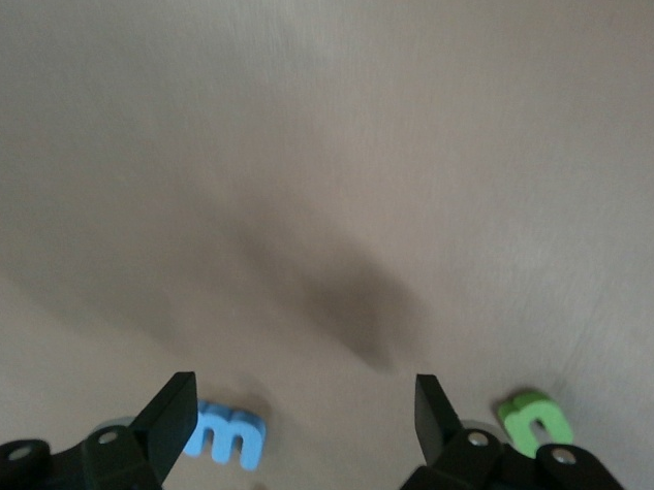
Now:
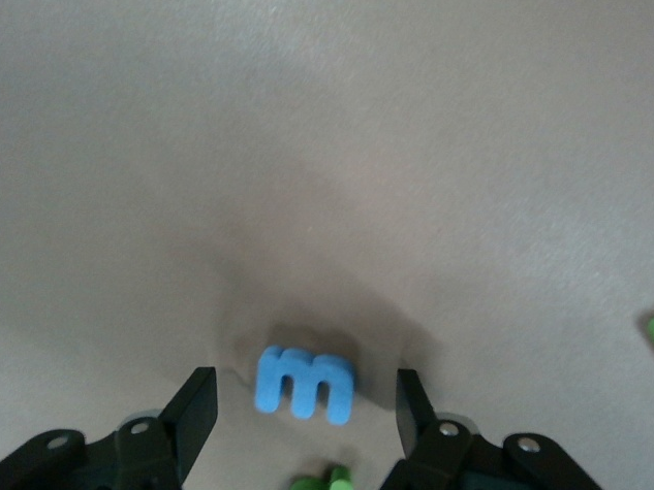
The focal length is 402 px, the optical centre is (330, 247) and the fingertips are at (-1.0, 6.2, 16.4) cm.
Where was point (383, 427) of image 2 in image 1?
[291, 472]
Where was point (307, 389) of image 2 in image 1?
[224, 440]
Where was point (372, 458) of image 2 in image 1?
out of view
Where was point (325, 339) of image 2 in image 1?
[243, 400]
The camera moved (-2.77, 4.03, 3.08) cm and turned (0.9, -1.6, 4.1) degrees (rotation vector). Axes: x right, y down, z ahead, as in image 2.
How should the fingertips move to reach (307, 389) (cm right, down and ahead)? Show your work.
Match in image 1: (224, 440)
Lens distortion: small
Corrected for the turn = (224, 440) rotated by (-0.9, 1.6, -4.1) degrees = (249, 453)
Disparity in y = 453 - 389 = 64 px
Pixels from centre = 453 - 247 = 206 px
Depth = (focal length * move down - pixels from centre * move ahead) / disparity = (402 * 4.03 - 206 * 3.08) / 64 = (1620.06 - 634.48) / 64 = 985.58 / 64 = 15.4 cm
Right of the camera = (x - centre x) * depth / focal length = (307 - 330) * 15.4 / 402 = -0.9 cm
Down from the camera = (y - centre y) * depth / focal length = (389 - 247) * 15.4 / 402 = 5.4 cm
Offset = (right, down, depth) - fingertips = (-0.9, 5.4, 15.4) - (-1.0, 6.2, 16.4) = (0.1, -0.8, -1.0) cm
Between the fingers? yes
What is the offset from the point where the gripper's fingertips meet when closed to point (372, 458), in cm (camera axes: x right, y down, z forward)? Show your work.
Match in image 1: out of view, so can't triangulate
Depth ~ 15.8 cm
Right of the camera = (x - centre x) * depth / focal length = (372 - 330) * 15.8 / 402 = 1.7 cm
Down from the camera = (y - centre y) * depth / focal length = (458 - 247) * 15.8 / 402 = 8.3 cm
Offset = (right, down, depth) - fingertips = (1.7, 8.3, 15.8) - (-1.0, 6.2, 16.4) = (2.7, 2.1, -0.6) cm
Between the fingers? no
